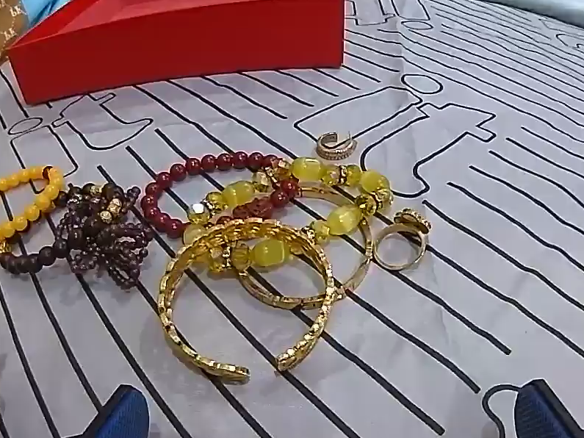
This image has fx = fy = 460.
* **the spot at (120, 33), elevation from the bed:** 41 mm
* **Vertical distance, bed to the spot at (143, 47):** 28 mm
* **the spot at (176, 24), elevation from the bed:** 41 mm
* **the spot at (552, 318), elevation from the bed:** 0 mm
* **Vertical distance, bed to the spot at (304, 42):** 20 mm
